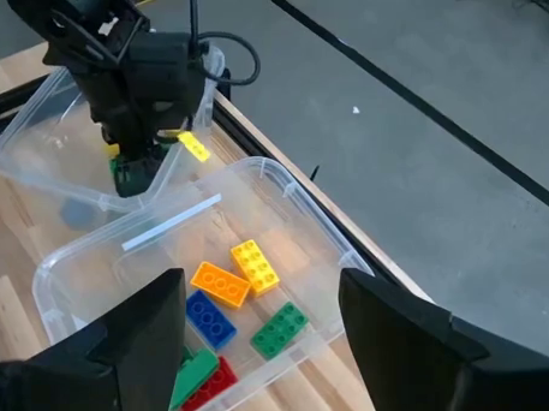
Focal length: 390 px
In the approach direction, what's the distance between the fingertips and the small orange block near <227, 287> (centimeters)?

30.8

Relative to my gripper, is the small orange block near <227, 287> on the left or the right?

left

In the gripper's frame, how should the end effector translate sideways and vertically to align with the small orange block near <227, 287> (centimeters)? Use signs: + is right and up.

(-1.6, -18.5)

